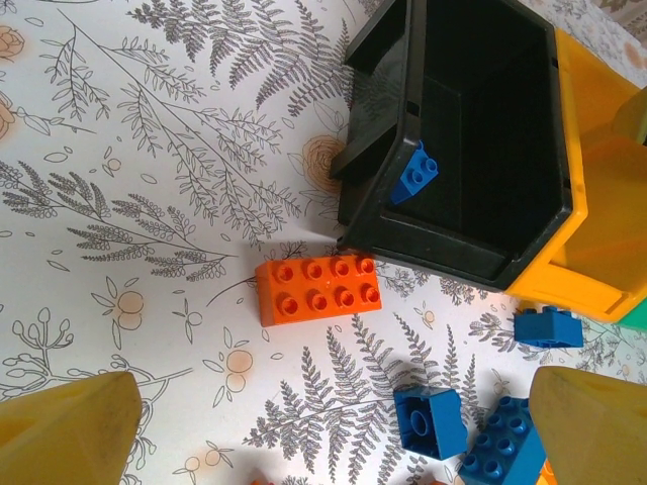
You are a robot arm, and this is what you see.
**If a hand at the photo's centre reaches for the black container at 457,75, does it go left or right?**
right

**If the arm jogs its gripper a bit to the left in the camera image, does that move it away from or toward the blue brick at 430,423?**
away from

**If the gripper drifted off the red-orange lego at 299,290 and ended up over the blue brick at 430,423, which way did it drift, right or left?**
right

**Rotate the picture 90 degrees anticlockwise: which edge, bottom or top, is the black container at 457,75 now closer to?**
top

